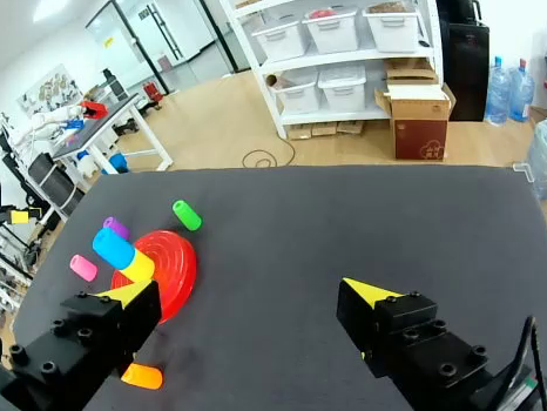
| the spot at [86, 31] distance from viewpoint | 290.4 cm |
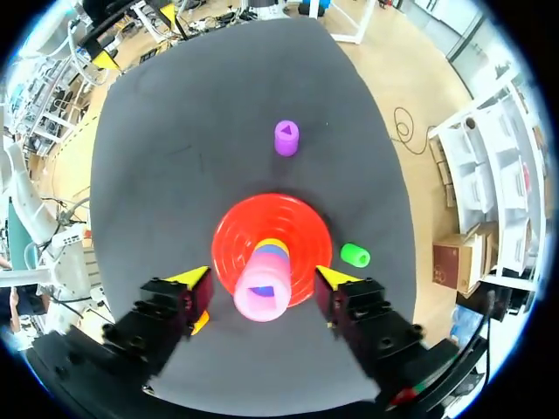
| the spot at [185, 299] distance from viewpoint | 7.5 cm |
